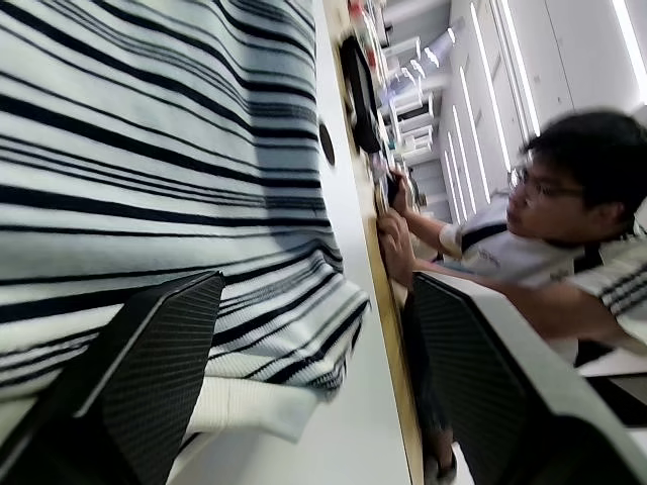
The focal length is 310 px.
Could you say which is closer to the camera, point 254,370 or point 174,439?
point 174,439

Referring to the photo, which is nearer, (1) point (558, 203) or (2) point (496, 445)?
(2) point (496, 445)

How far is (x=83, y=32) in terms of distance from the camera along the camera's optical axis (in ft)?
0.299

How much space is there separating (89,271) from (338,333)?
0.144 m

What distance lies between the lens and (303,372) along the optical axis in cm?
14.8

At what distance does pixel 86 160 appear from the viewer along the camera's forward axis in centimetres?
8.6

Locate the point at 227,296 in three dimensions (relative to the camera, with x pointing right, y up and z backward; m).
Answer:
(-0.037, -0.014, -0.121)

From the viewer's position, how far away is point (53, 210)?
2.96 inches

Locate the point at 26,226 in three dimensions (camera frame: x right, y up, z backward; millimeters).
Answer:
(-67, 8, -69)

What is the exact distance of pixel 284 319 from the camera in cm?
15.3

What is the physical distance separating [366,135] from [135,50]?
1.608ft

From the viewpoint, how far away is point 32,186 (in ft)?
0.238

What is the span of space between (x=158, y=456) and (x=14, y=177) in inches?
2.79

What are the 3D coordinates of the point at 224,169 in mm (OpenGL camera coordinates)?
(-43, 40, -135)

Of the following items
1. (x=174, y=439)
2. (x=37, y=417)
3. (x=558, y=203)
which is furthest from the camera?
(x=558, y=203)

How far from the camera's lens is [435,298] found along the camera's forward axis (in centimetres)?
8.6

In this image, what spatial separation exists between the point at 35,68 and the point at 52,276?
2.15 inches

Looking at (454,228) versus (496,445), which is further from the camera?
(454,228)

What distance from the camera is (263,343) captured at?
0.428ft

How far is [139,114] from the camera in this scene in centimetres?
10.5

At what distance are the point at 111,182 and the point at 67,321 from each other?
0.140ft

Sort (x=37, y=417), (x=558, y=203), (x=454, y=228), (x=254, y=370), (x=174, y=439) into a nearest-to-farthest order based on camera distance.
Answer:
(x=37, y=417), (x=174, y=439), (x=254, y=370), (x=558, y=203), (x=454, y=228)

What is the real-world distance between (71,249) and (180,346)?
0.037 meters
